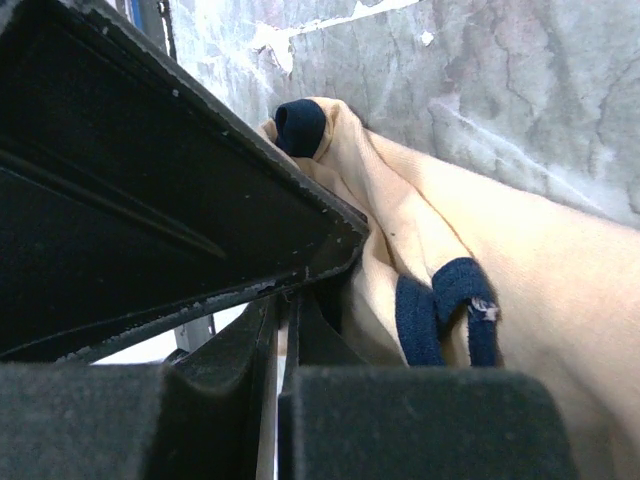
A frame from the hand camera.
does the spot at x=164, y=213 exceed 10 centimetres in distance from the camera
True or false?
false

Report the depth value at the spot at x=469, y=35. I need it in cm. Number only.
8.5

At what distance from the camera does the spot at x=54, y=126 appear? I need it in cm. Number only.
6.4

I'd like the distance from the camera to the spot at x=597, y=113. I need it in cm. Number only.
7.0

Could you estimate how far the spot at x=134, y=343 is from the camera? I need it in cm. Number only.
8.0

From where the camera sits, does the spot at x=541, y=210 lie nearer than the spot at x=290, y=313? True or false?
true

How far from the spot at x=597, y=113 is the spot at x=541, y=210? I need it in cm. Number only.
1.7

